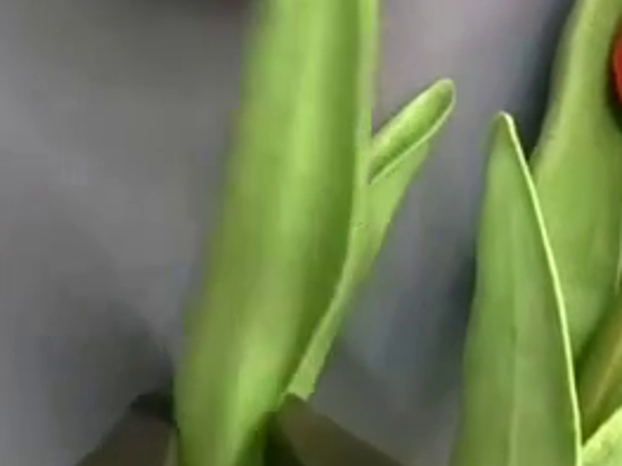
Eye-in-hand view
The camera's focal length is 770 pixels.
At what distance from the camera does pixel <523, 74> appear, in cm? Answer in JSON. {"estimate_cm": 14.4}
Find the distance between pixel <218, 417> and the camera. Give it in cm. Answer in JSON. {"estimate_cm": 9.3}
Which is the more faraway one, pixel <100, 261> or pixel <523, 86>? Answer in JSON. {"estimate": "pixel <523, 86>"}
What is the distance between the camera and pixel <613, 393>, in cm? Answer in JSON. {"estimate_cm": 12.3}
